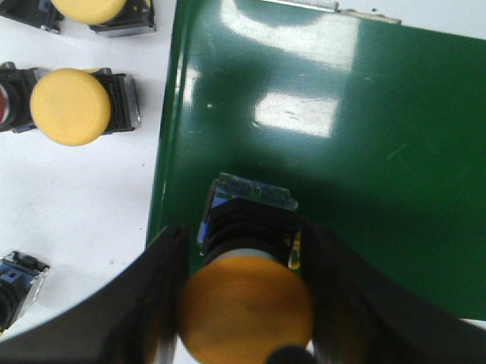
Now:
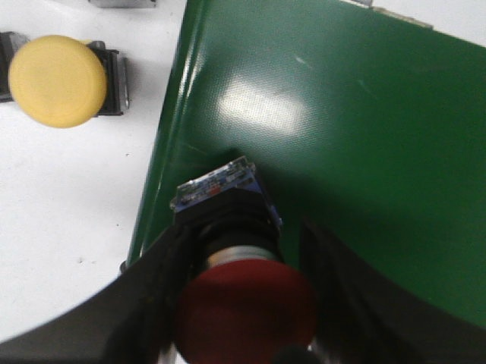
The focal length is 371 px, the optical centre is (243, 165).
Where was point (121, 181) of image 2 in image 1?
[140, 189]
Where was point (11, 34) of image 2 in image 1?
[34, 69]
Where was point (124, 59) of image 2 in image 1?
[132, 80]
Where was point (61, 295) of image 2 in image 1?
hidden
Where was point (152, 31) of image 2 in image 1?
[155, 52]
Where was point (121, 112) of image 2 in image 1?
[133, 127]
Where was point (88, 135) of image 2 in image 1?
[108, 150]
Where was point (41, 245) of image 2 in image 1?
[77, 250]
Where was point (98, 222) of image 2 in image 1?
[124, 227]
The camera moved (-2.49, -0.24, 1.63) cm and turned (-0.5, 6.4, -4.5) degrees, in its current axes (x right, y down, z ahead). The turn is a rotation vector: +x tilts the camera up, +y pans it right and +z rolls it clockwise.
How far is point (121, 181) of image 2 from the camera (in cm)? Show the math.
Same point in image 1: (140, 189)
Lens distortion: small
With the camera's turn undone = (140, 189) rotated by (0.5, -6.4, 4.5) degrees = (92, 176)
Parallax in x = 92 - 121 = -29 px
Pixels from centre = 92 - 243 = -151 px
Depth = (focal length × move right - pixels from centre × move ahead) / parallax = (371 × (-2.49) - (-151) × 1.63) / (-29) = (-923.79 - (-246.13)) / (-29) = -677.66 / (-29) = 23.4 cm
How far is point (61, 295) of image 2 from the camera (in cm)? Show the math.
Same point in image 1: hidden, so can't triangulate
Depth ≈ 25.2 cm
